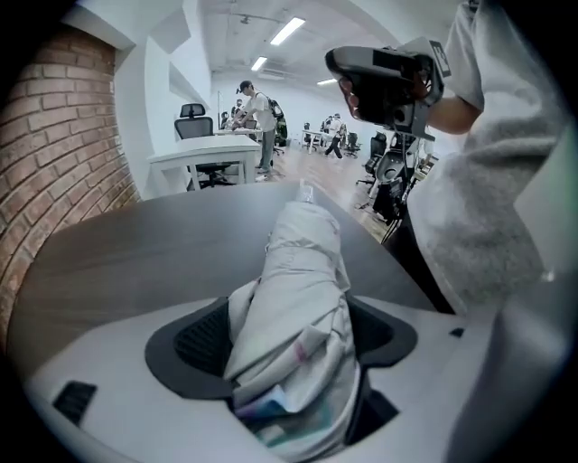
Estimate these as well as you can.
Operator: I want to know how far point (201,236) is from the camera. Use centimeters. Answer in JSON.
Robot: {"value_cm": 15.5}
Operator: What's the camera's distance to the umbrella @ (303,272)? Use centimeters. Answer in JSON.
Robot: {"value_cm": 7.7}
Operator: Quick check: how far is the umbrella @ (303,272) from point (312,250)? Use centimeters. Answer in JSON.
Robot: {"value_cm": 2.5}
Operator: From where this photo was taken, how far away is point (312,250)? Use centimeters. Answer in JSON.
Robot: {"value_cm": 9.8}
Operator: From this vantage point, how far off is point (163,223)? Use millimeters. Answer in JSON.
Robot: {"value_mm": 161}
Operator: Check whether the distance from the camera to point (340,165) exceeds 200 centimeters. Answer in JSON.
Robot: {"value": true}
